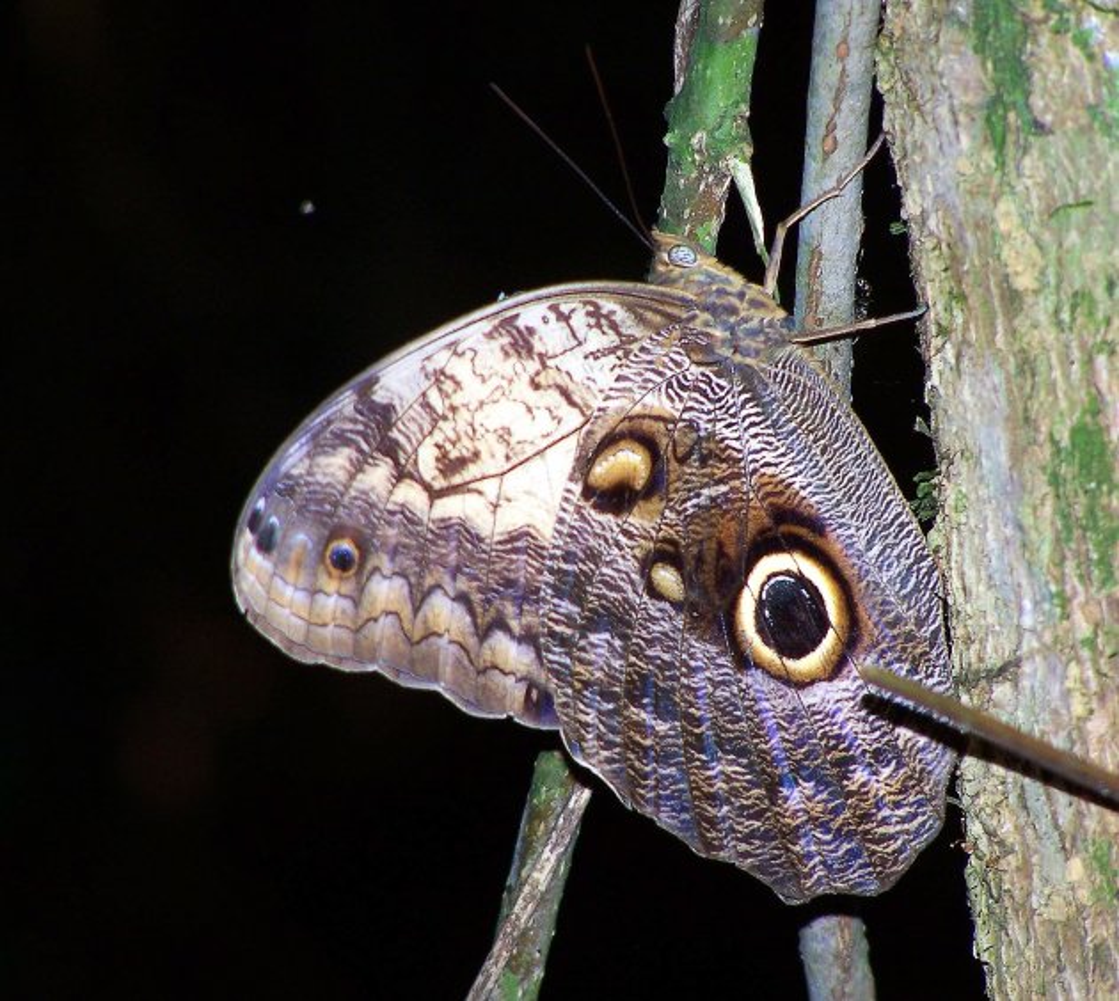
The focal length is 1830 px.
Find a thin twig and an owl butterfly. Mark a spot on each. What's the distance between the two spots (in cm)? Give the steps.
Thin twig: at (535, 882), depth ≈ 23.9 cm
Owl butterfly: at (627, 565), depth ≈ 23.6 cm
Difference across the image ≈ 4.3 cm
Depth difference = 23.9 - 23.6 = 0.3 cm
Distance = √(difference across the image² + depth difference²) = √(4.3² + 0.3²) = 4.3 cm
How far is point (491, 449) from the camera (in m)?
0.23
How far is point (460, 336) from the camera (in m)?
0.23
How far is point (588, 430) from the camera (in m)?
0.23
